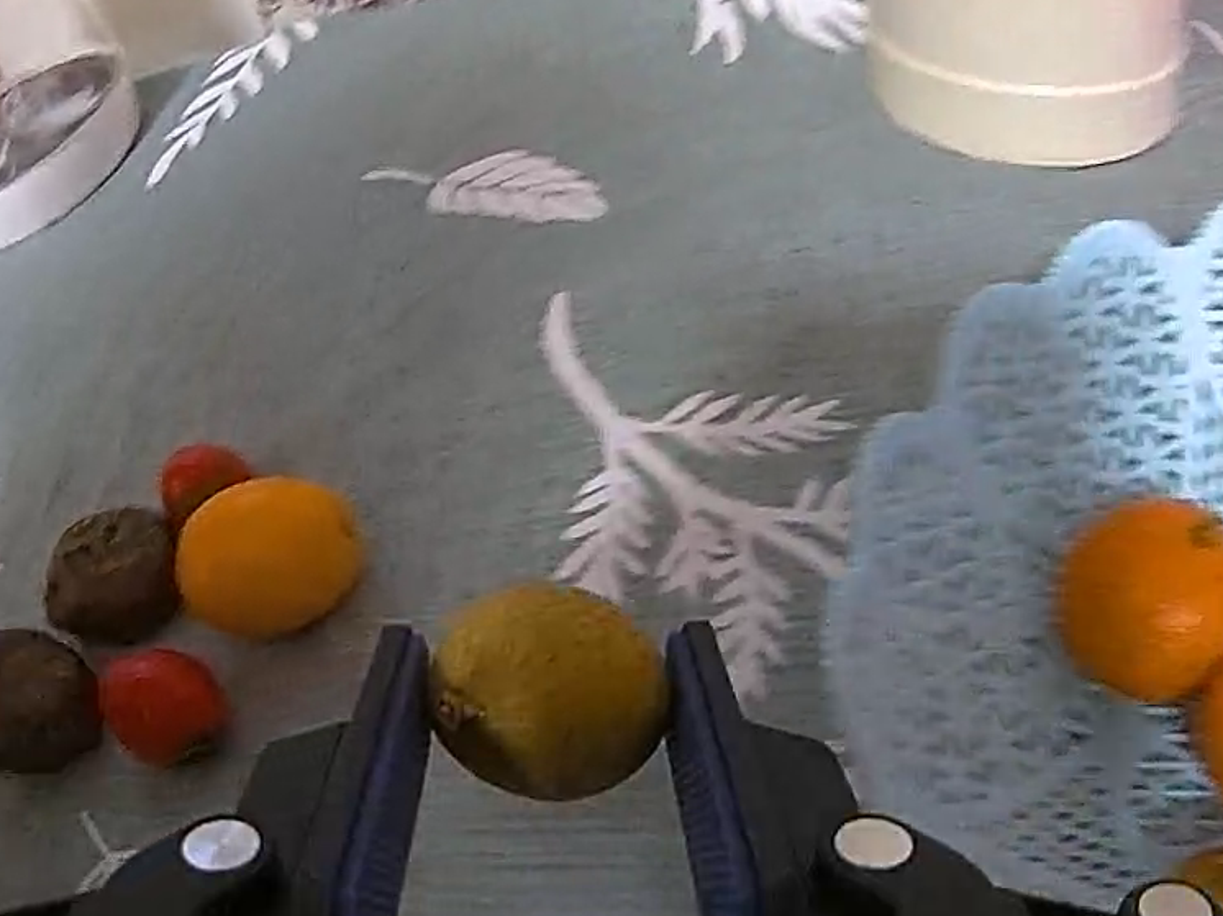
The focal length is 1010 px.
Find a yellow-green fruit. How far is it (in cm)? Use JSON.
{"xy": [550, 702], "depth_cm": 10.8}
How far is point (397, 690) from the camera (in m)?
0.10
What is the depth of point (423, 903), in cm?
17.9
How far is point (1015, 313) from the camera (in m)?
0.19
